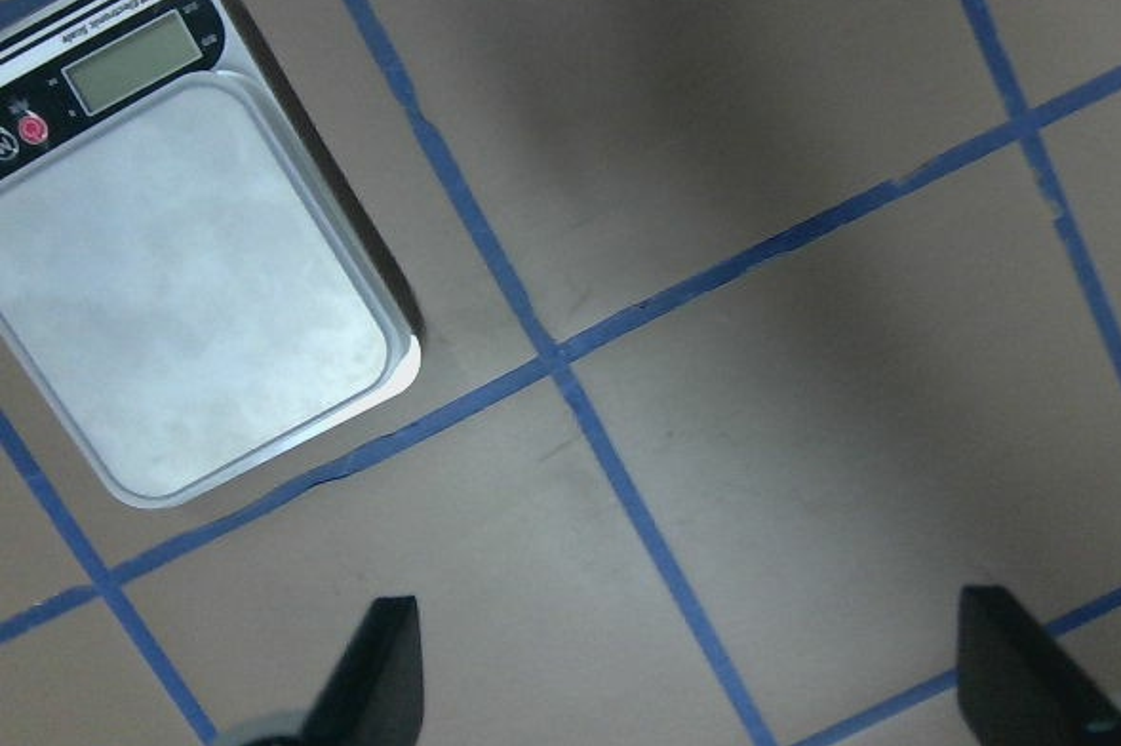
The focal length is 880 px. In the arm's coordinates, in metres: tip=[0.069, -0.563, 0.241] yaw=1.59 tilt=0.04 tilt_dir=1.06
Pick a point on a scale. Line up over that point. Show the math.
Scale: at (193, 235)
Spot straight below the gripper: (624, 346)
Error right in the picture ≈ -0.174 m
Error up in the picture ≈ 0.058 m
Picture right, in the arm's axes = (cos(yaw), sin(yaw)) = (cos(1.59), sin(1.59)) = (-0.019, 1.000)
Picture up, in the arm's axes = (-sin(yaw), cos(yaw)) = (-1.000, -0.019)
Move = error right * picture right + error up * picture up = -0.174 * (-0.019, 1.000) + 0.058 * (-1.000, -0.019) = (-0.055, -0.175) m
Goal = tip + move = (0.069, -0.563) + (-0.055, -0.175) = (0.014, -0.738) m
Distance to move = sqrt((-0.055)^2 + (-0.175)^2) = 0.183 m
Lined up before the move (within 0.02 m)? 0.183 >= 0.02, so no
